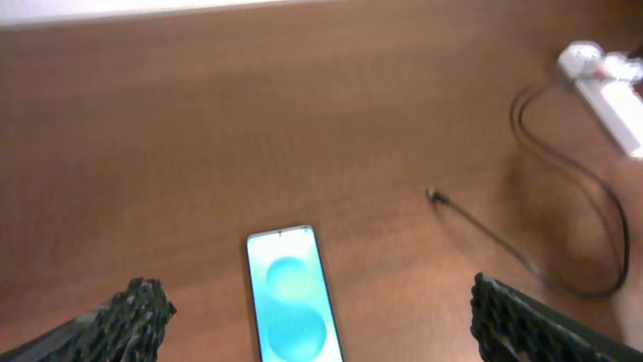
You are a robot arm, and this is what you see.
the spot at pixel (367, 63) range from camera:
50 centimeters
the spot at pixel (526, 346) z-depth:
7 centimeters
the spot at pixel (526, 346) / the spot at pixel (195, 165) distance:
37 centimeters
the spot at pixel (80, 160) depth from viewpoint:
37 centimeters
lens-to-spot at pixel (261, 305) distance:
32 centimeters
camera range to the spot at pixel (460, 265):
37 centimeters
